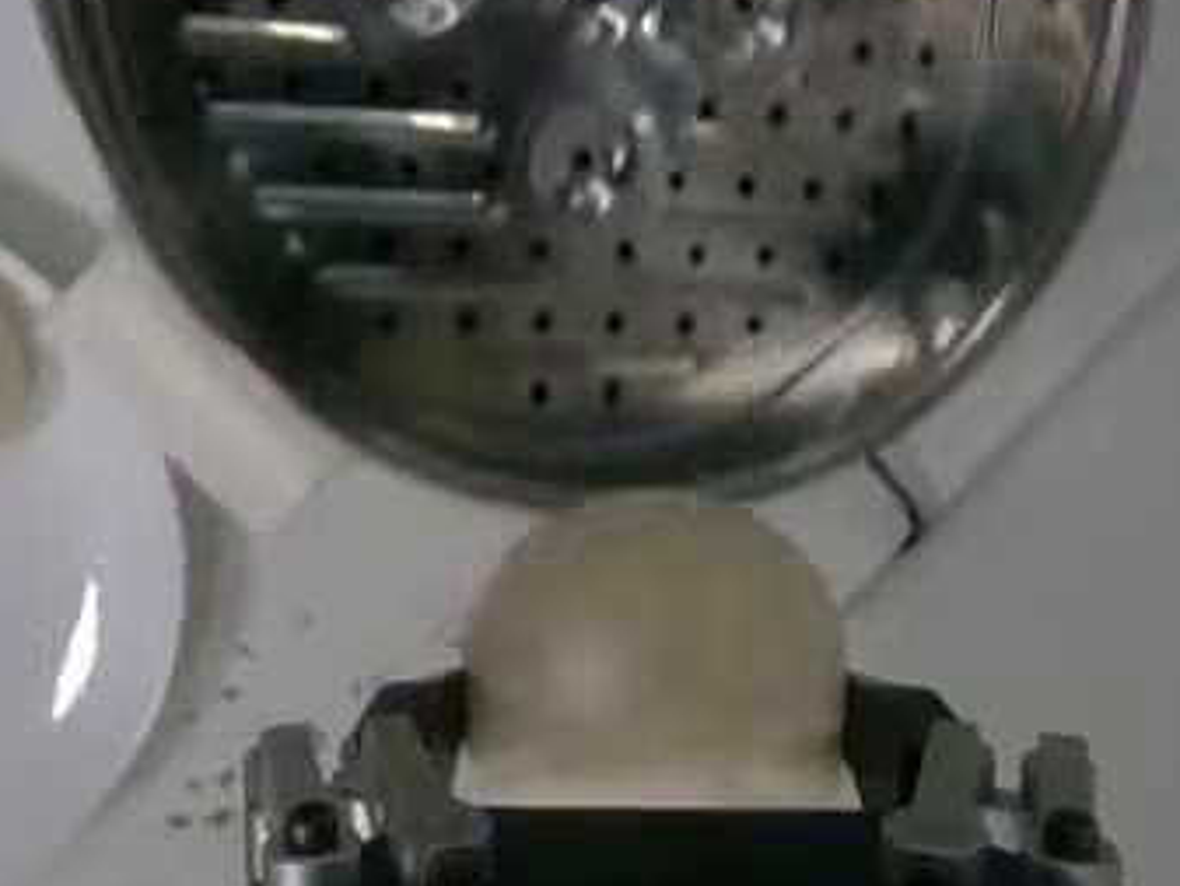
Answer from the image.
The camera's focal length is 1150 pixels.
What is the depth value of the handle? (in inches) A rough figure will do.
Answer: 14 inches
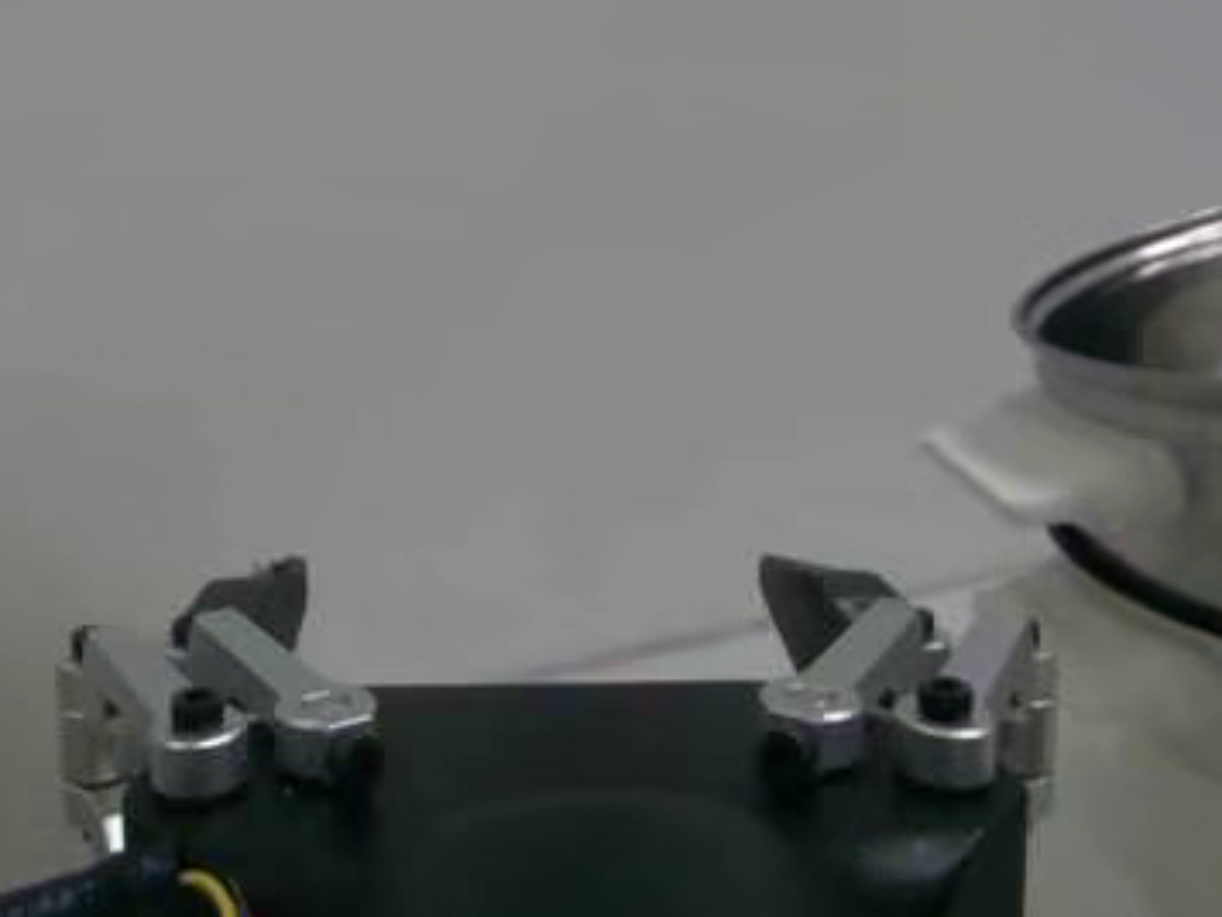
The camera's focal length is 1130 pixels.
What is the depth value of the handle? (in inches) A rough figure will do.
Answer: 13 inches
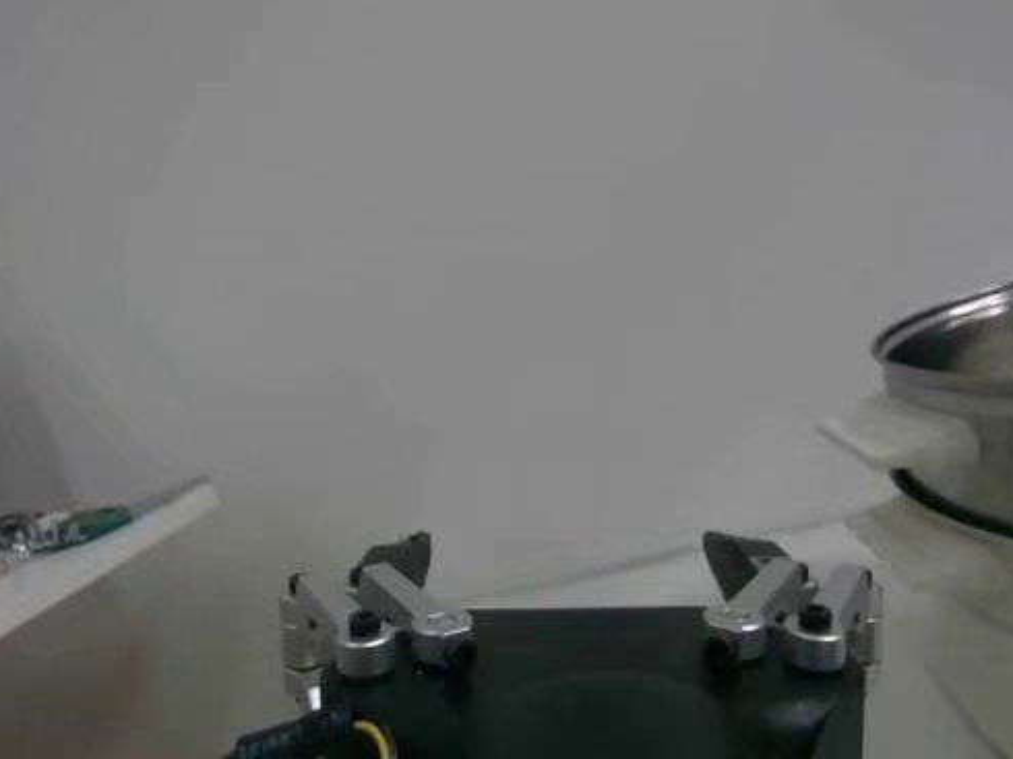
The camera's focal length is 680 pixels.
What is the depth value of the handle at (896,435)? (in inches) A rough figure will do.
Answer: 13 inches
